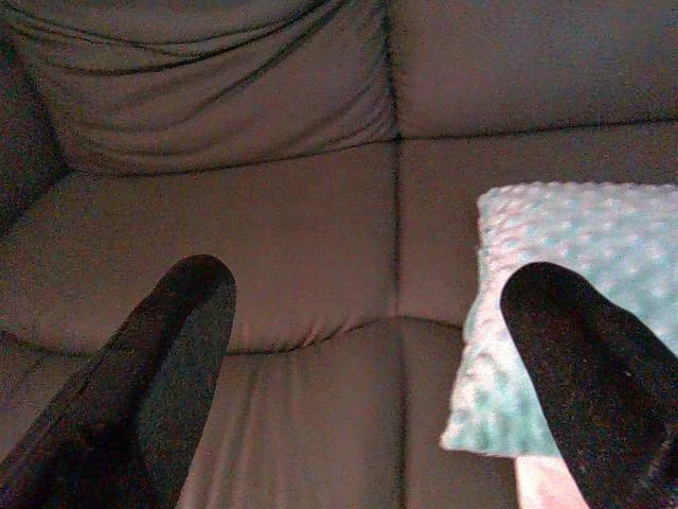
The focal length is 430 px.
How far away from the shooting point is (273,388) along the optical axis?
0.408 metres

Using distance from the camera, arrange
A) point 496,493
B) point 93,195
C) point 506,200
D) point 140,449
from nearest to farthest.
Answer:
point 140,449, point 496,493, point 506,200, point 93,195

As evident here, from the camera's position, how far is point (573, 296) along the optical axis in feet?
0.273

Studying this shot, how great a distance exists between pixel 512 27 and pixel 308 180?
0.305 meters

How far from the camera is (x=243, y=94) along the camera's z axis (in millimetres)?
552

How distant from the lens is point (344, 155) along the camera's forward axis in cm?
59.2

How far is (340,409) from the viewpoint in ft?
1.254

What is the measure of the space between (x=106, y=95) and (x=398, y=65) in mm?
387

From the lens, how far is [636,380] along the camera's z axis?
6.3 cm

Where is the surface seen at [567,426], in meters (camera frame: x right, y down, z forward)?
(0.042, 0.032, 0.079)

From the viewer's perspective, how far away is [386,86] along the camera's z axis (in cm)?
57.7

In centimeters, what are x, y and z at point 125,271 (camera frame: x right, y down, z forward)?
(-25.8, 2.2, 51.0)

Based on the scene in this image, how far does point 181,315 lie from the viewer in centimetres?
7.4

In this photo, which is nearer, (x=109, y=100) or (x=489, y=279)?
(x=489, y=279)

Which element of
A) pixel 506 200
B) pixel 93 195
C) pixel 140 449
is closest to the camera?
pixel 140 449

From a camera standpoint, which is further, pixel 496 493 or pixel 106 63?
pixel 106 63

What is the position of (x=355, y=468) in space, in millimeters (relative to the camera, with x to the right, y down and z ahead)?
(11, 175, 348)

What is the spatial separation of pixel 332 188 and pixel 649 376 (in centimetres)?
50.6

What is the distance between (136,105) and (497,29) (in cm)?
46.4

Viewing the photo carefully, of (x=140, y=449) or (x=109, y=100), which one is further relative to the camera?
(x=109, y=100)

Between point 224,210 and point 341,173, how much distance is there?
161 millimetres

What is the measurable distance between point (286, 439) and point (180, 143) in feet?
1.356

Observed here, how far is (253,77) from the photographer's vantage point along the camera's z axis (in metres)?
0.545
